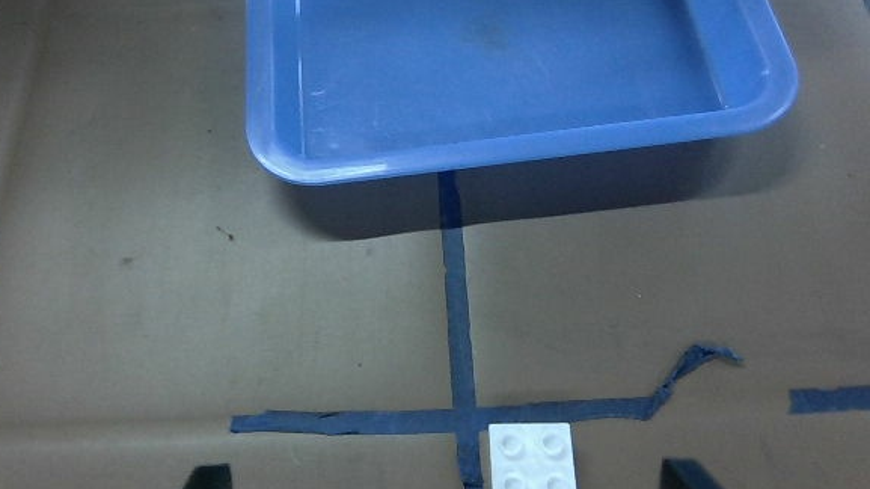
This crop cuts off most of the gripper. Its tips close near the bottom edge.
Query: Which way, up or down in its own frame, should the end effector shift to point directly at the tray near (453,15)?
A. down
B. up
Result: B
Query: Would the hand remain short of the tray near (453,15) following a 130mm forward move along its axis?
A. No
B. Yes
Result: B
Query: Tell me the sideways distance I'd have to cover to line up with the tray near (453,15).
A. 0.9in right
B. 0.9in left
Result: A
